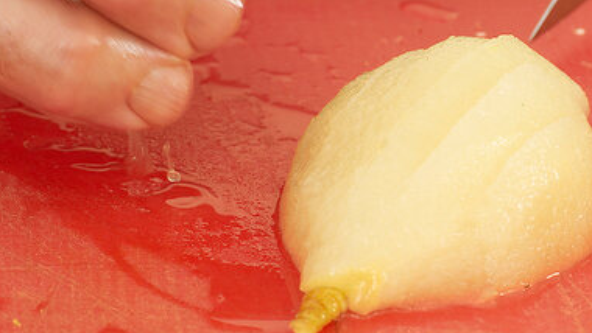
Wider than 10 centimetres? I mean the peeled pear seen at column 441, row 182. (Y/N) N
